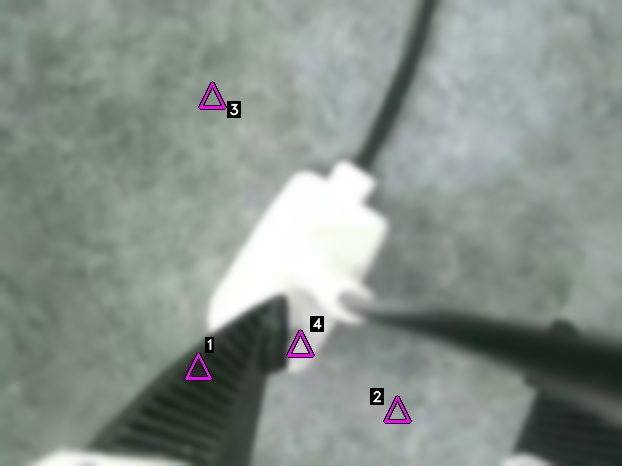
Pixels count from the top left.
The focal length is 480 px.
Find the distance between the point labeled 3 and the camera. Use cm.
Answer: 13.8
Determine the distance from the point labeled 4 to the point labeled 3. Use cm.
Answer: 7.5
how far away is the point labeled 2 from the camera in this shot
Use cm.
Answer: 14.9
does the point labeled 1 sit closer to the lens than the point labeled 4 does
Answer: yes
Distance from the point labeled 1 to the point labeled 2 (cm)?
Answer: 7.6
